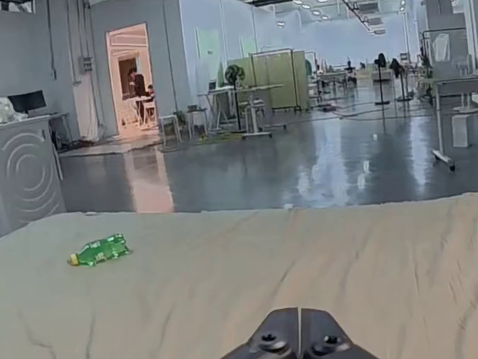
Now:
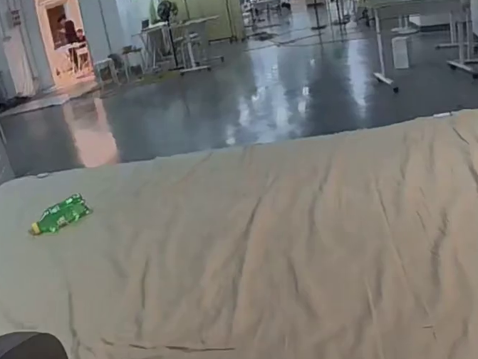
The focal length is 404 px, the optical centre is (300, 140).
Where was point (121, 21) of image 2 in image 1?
[189, 81]
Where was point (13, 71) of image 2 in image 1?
[79, 115]
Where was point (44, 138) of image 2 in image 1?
[102, 183]
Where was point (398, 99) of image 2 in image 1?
[454, 177]
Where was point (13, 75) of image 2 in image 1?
[79, 119]
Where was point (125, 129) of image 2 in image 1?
[182, 184]
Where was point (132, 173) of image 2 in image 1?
[176, 222]
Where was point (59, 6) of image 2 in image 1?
[131, 59]
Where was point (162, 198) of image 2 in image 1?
[201, 248]
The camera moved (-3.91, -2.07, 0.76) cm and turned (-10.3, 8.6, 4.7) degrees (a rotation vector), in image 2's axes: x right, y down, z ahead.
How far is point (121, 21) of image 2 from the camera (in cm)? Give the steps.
Match in image 1: (189, 81)
Lens distortion: too large to triangulate
Depth by eye ≈ 654.2 cm
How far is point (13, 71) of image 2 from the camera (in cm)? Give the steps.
Match in image 1: (79, 115)
Lens distortion: too large to triangulate
Depth by eye ≈ 631.5 cm
